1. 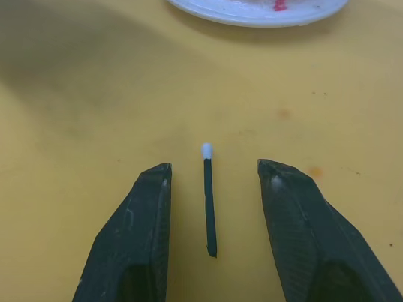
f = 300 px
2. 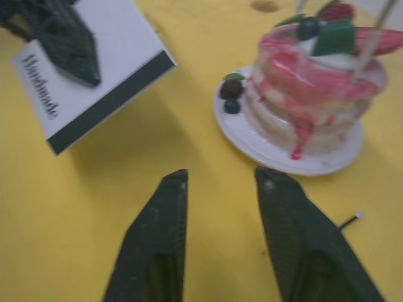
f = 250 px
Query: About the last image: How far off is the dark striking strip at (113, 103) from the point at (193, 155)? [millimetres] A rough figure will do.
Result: Estimated: 71 mm.
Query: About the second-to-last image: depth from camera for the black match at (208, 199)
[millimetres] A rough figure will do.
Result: Roughly 98 mm from the viewpoint.
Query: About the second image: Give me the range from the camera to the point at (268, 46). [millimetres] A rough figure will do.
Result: Looks like 159 mm.
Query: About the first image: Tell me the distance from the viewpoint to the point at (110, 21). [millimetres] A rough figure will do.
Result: Looks like 168 mm.
